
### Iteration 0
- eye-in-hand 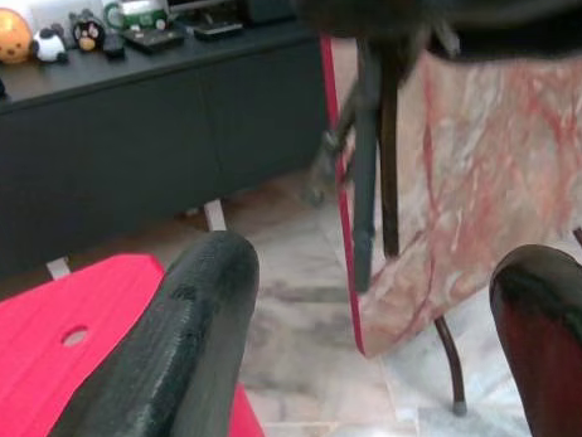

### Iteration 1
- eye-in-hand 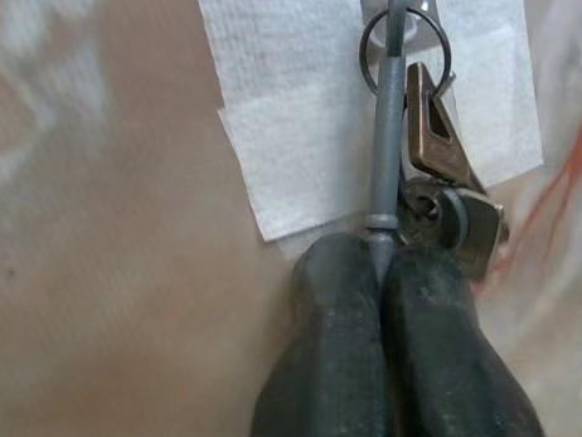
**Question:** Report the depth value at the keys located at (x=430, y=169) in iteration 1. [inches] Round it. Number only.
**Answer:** 4

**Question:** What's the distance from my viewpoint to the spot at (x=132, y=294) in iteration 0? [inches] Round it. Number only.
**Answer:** 28

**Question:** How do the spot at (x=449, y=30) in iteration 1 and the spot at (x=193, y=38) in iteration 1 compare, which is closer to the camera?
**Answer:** spot at (x=193, y=38) in iteration 1

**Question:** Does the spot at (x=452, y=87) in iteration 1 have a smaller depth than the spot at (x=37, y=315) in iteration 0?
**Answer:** Yes.

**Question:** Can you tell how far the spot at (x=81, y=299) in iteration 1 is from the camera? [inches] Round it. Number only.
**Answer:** 3

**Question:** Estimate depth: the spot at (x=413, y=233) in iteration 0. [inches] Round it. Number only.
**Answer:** 30

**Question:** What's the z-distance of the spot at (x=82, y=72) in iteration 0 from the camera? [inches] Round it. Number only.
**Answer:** 45

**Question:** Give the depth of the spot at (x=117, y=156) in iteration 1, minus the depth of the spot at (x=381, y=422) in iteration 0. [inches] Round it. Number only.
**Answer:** -36

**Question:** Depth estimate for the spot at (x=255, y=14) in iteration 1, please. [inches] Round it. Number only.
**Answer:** 4

